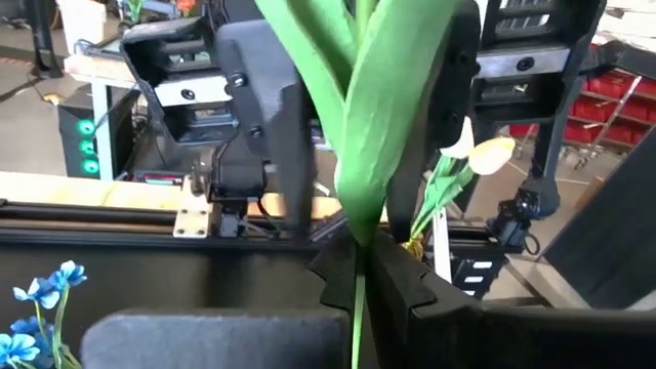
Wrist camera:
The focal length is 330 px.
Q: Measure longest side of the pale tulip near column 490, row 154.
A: About 2 inches, I think.
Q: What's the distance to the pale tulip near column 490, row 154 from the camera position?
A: Estimated at 13 inches.
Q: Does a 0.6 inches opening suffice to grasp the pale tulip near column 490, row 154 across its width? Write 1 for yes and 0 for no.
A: 0
